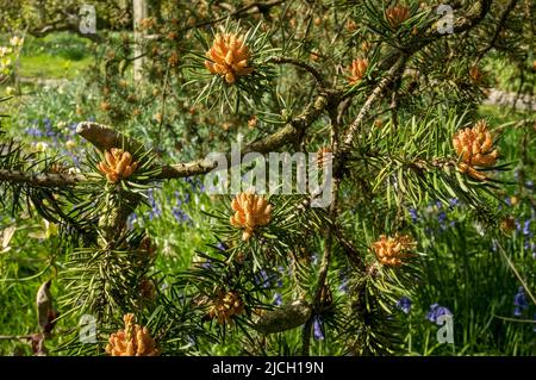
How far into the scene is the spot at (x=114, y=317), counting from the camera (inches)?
About 27 in
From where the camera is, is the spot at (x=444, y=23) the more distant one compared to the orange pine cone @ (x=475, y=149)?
Yep
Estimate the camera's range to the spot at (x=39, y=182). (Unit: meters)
About 0.69 m
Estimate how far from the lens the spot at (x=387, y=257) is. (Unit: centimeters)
About 71 cm
